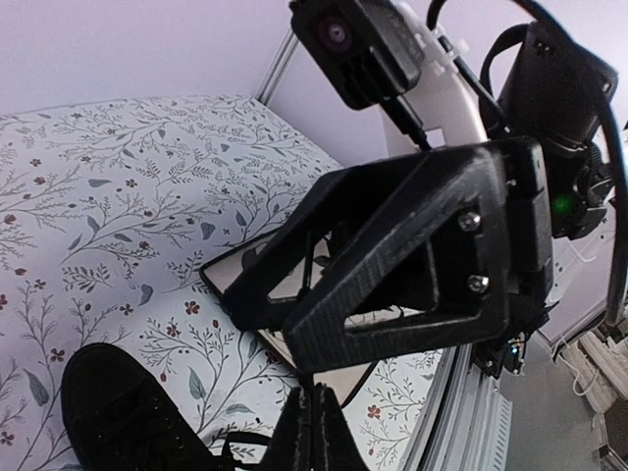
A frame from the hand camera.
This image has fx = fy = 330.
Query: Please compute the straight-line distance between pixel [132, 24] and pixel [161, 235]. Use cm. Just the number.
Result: 38.0
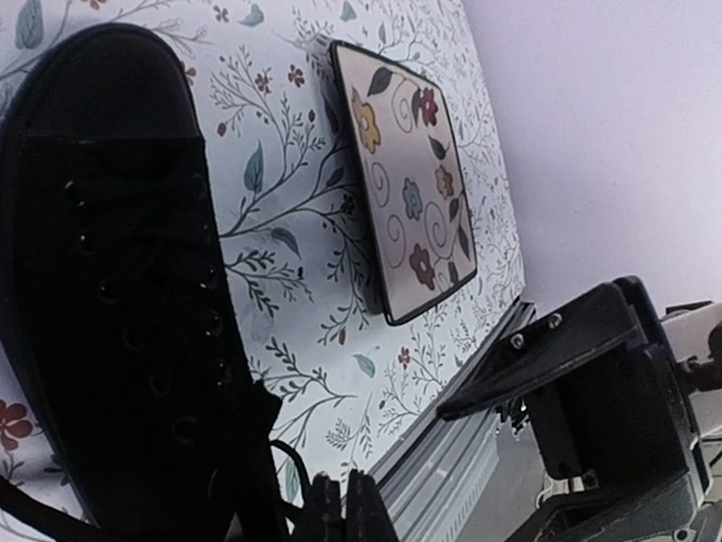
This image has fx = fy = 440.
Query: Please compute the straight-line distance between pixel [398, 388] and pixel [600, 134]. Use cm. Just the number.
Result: 59.9
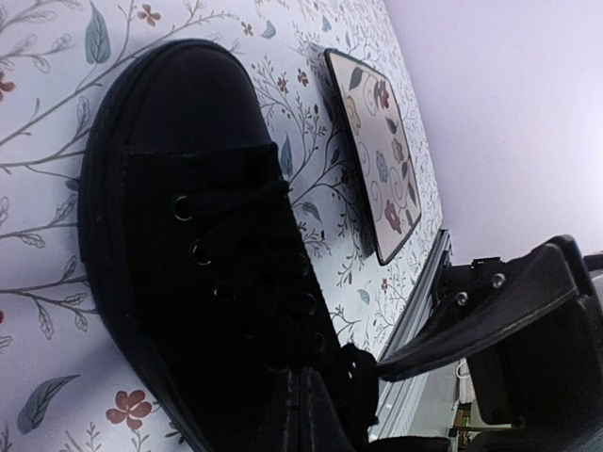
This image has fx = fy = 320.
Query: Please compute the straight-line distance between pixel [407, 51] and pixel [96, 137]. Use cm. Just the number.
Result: 79.8
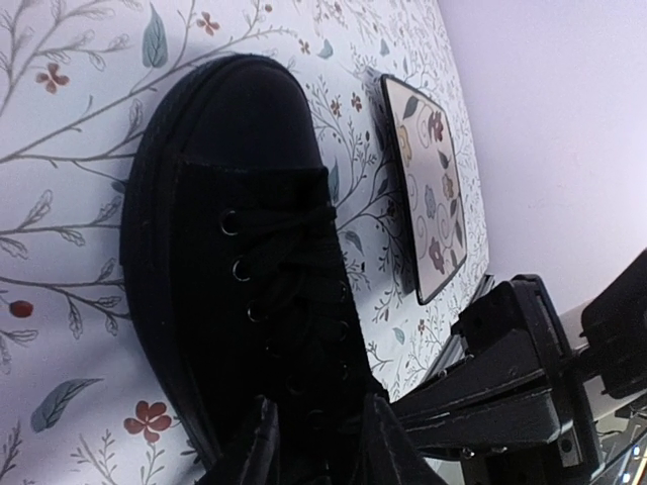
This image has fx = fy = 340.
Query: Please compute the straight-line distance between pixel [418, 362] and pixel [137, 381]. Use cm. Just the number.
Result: 28.3
